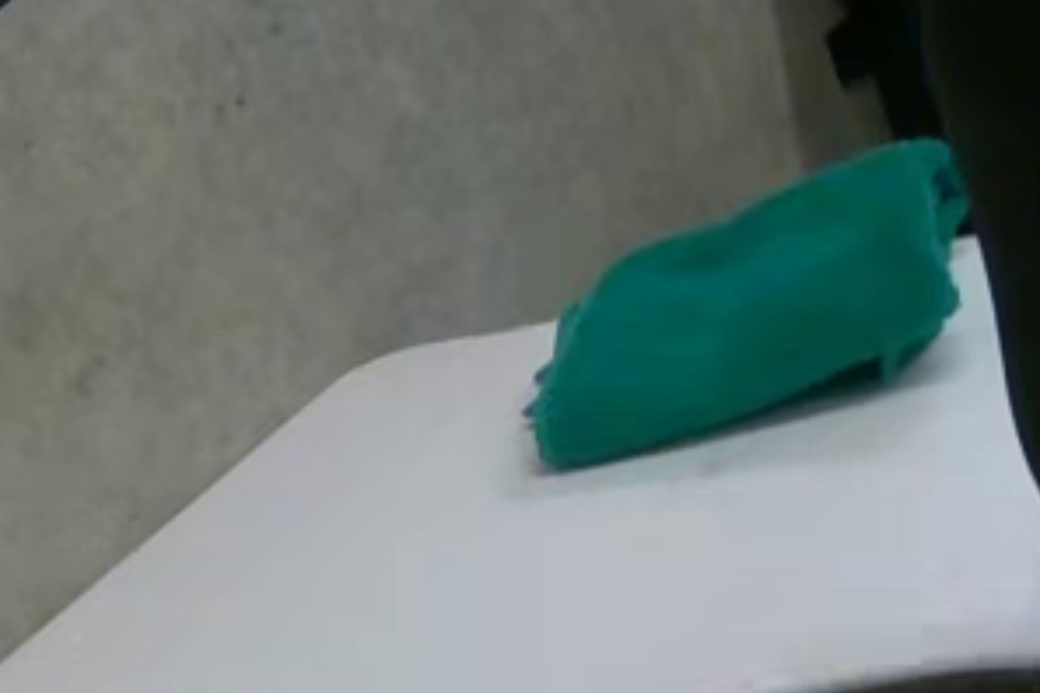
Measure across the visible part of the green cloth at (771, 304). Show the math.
True size: about 20.7 cm
Edges: (539, 388), (951, 239)
Size in the image = sqrt((951 - 539)^2 + (388 - 239)^2) = 438 px
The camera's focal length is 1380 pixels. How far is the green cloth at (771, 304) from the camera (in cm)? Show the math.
Distance = focal length * true size / size in the image = 1380 * 20.7 / 438 = 65.2 cm
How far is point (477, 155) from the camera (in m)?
1.182
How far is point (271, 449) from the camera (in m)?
0.919
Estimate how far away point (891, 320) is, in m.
0.576
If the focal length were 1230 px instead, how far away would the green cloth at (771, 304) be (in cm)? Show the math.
Distance = focal length * true size / size in the image = 1230 * 20.7 / 438 = 58.1 cm
